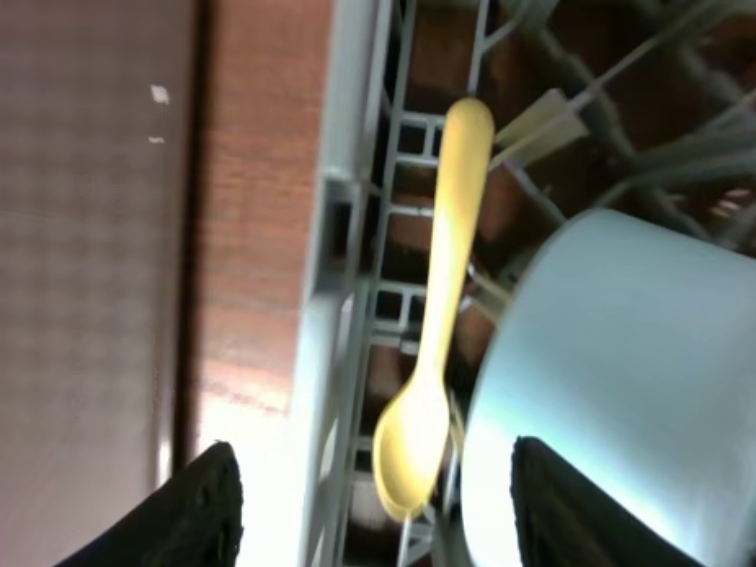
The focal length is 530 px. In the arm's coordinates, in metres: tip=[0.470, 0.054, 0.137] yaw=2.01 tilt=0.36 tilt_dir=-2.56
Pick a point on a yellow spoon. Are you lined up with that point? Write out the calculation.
Yellow spoon: at (412, 427)
Where the gripper would land: (383, 351)
Error right in the image ≈ 0.012 m
Error up in the image ≈ -0.023 m
Image right, in the arm's axes = (cos(yaw), sin(yaw)) = (cos(2.01), sin(2.01)) = (-0.425, 0.905)
Image up, in the arm's axes = (-sin(yaw), cos(yaw)) = (-0.905, -0.425)
Move = error right · image right + error up · image up = 0.012 · (-0.425, 0.905) + (-0.023) · (-0.905, -0.425) = (0.016, 0.021) m
Goal = tip + move = (0.470, 0.054) + (0.016, 0.021) = (0.486, 0.075) m
Distance to move = √(0.016² + 0.021²) = 0.026 m
Lined up (within 0.02 m)? 0.026 ≥ 0.02, so no
